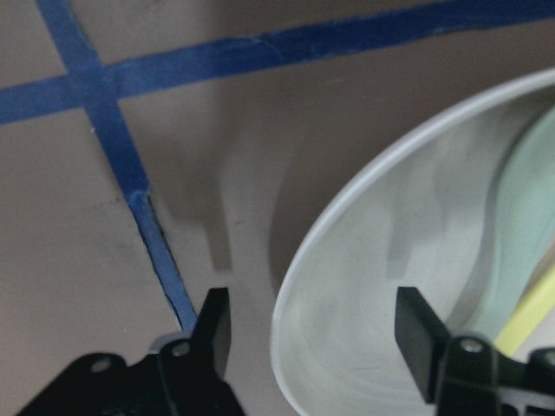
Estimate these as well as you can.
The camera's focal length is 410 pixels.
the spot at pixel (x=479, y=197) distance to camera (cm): 15
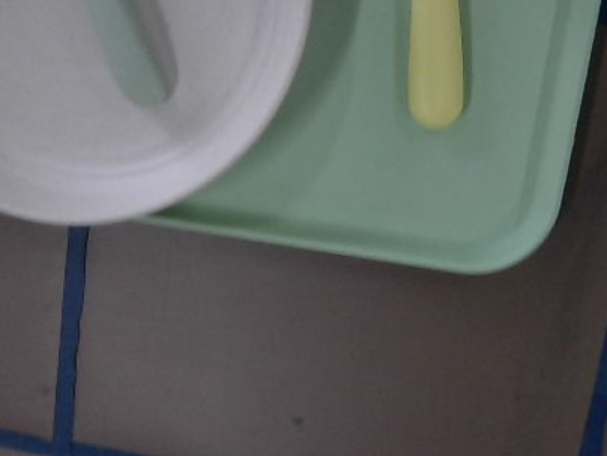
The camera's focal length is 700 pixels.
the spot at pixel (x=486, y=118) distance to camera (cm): 28
